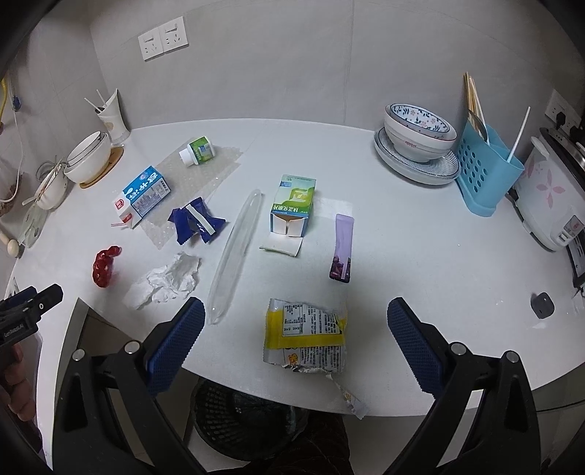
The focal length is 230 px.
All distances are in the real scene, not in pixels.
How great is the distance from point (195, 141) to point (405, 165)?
40.0 centimetres

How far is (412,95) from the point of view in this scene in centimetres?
37.0

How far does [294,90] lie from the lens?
1.432ft

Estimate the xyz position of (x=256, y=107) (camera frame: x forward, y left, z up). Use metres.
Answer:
(0.492, 0.105, 0.329)

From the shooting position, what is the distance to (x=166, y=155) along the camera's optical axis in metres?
0.456

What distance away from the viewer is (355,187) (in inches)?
14.52

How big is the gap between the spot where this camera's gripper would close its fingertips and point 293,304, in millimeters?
118

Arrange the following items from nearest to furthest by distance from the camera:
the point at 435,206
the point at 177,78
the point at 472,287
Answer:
the point at 472,287 → the point at 435,206 → the point at 177,78

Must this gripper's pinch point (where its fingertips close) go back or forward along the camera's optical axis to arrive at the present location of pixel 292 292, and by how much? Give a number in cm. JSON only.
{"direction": "forward", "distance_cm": 14.1}

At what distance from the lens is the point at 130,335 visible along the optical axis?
0.230 meters

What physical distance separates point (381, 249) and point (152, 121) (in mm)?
774

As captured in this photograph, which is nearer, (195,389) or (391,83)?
(391,83)

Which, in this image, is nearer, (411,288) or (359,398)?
(359,398)

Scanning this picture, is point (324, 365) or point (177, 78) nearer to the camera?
point (324, 365)

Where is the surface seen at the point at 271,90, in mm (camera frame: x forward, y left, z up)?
(445, 63, 349)

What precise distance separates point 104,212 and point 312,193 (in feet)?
1.498

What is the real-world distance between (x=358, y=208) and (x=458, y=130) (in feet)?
1.185

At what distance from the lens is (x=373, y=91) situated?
0.394 meters

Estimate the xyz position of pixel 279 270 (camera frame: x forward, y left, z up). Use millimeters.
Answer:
(287, 24, -41)

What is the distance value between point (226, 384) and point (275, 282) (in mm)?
141

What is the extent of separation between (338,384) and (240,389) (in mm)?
108

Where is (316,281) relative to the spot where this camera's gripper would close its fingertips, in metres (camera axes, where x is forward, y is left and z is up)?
(0.148, -0.022, -0.018)

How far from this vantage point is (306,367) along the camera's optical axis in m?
0.200

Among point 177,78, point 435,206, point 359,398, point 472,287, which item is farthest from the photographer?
point 177,78

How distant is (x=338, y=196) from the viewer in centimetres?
35.7

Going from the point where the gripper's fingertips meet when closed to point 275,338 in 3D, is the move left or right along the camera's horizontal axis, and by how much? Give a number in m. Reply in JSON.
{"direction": "left", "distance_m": 0.026}

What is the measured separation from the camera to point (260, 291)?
0.272 metres
